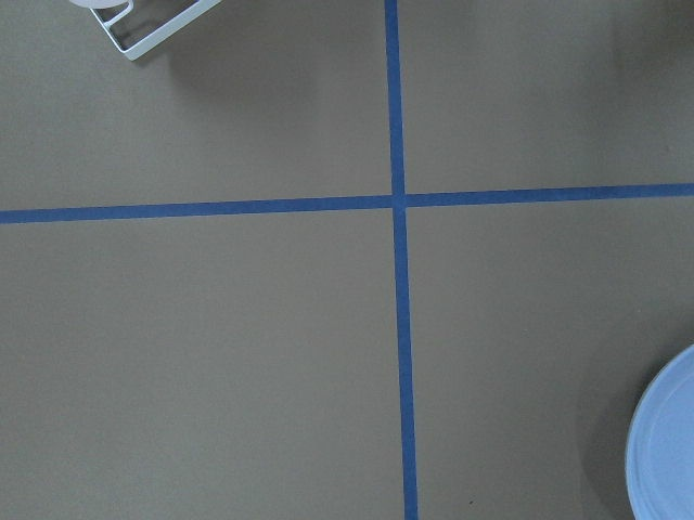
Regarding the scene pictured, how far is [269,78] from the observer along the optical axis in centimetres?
39.4

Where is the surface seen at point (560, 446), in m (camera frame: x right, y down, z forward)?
(0.160, 0.138, 0.379)

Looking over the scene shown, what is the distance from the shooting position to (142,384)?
1.281 feet

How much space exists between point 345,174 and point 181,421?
0.750 ft

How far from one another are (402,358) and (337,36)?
0.255 meters

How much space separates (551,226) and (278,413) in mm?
252

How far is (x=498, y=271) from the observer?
38.4cm

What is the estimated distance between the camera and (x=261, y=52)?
0.395 meters

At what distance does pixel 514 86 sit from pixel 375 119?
11.0 centimetres

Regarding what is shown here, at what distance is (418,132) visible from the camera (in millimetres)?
389

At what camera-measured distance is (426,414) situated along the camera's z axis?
15.07 inches

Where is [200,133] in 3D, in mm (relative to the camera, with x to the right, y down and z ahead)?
(-115, -101, 395)

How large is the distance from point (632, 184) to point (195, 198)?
335 millimetres

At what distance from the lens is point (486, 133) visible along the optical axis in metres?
0.387

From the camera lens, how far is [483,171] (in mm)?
387

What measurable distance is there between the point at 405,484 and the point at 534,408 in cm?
11.3

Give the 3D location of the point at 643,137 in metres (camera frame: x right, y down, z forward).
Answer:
(0.226, -0.096, 0.383)

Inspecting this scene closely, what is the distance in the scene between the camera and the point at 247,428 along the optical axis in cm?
38.7
